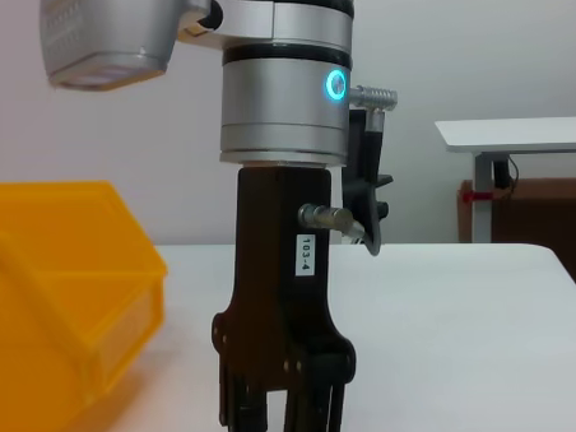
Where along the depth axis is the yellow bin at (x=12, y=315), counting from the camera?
That's 39 cm.
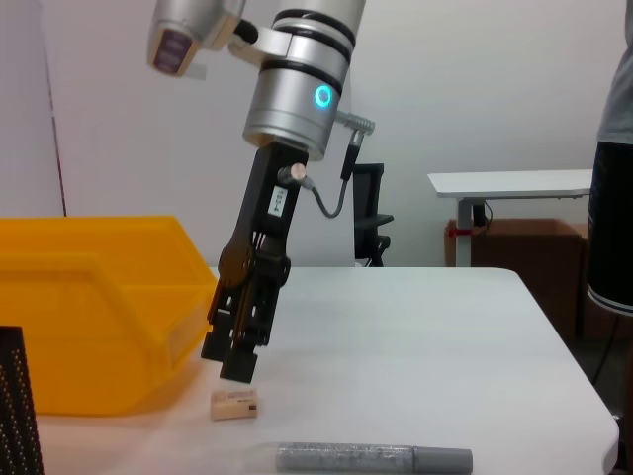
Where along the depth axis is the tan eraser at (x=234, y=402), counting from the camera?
That's 41 cm.
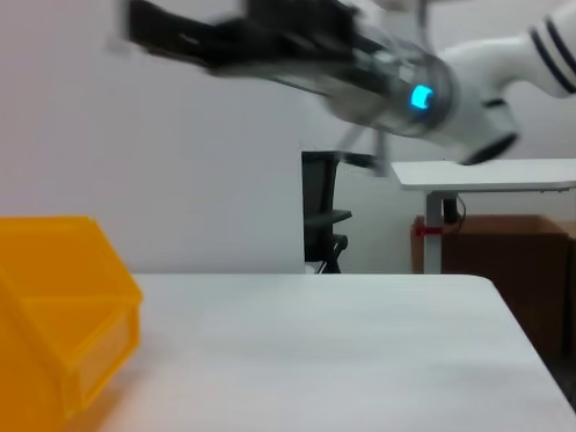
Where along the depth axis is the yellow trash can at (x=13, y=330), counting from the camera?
That's 39 cm.
